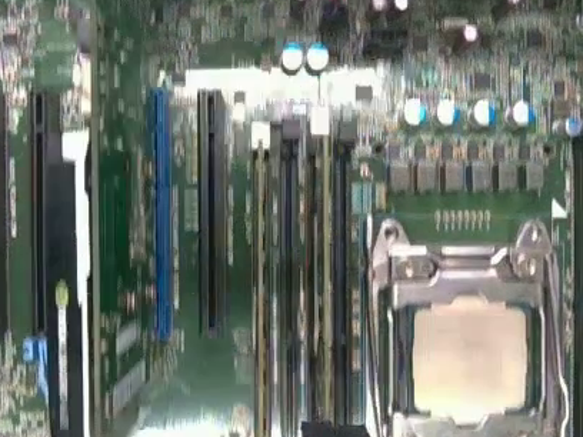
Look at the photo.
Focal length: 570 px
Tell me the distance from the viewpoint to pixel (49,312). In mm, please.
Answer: Pixel (49,312) sits about 144 mm away.
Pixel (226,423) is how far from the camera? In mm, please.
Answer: Roughly 213 mm.
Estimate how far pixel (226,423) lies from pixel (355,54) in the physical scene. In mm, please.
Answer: It's about 149 mm.
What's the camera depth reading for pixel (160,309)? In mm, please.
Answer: Roughly 203 mm from the viewpoint.
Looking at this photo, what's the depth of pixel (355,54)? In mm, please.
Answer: About 217 mm.
